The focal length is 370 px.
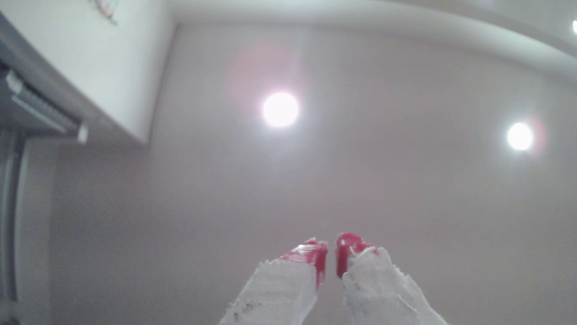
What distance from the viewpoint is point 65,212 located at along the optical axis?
1.254 metres

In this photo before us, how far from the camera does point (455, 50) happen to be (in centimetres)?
131.6

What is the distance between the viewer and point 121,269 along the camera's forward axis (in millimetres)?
1217

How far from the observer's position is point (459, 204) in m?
1.223

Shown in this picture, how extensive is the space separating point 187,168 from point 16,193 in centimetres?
101.0

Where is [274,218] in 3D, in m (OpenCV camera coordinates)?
(-0.095, 0.160, 1.232)

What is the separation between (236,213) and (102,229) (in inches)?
22.38

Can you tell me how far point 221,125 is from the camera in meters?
1.284

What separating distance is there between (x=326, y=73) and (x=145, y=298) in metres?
1.073

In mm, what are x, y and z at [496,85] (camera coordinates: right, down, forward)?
(791, -349, 1292)

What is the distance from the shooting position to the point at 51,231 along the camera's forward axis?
4.082ft

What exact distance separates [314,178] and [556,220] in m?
1.064

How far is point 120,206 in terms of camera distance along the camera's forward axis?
1252mm

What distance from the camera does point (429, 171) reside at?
1.244 m

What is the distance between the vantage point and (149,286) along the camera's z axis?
120.5cm

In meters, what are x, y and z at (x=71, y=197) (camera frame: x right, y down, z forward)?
(-0.975, 0.116, 1.264)

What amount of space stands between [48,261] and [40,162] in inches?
18.03

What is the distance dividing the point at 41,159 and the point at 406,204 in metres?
1.579
